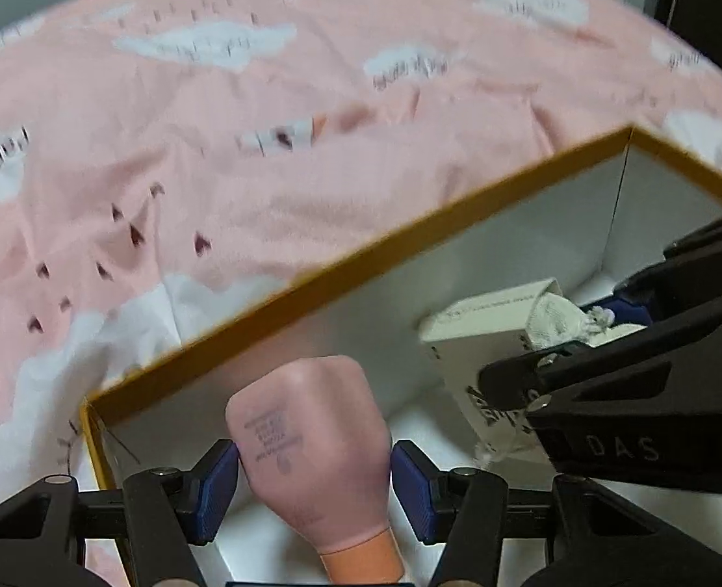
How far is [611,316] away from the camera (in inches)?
5.99

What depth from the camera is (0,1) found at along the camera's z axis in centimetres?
118.8

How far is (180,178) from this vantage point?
31.7 centimetres

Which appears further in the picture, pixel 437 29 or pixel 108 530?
pixel 437 29

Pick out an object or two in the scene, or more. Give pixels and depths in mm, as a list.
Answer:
- open box (382, 245): 181 mm
- towel pack (500, 349): 172 mm
- pink bottle (313, 454): 133 mm

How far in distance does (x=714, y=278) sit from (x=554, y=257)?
0.434ft

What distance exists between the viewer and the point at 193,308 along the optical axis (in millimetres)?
268

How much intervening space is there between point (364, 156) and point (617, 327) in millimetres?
202

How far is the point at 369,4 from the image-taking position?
2.271 ft

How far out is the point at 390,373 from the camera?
0.737 feet

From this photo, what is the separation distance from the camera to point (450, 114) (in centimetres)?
34.1

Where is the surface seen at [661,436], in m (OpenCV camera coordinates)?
(0.053, 0.023, 0.070)

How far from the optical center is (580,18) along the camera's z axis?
673 millimetres

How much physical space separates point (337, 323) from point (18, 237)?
0.348 meters

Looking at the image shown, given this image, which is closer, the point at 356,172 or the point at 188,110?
the point at 356,172

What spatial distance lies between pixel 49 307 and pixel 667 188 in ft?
1.259

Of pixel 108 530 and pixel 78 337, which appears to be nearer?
pixel 108 530

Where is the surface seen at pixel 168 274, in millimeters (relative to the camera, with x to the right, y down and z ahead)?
(-116, -13, 278)
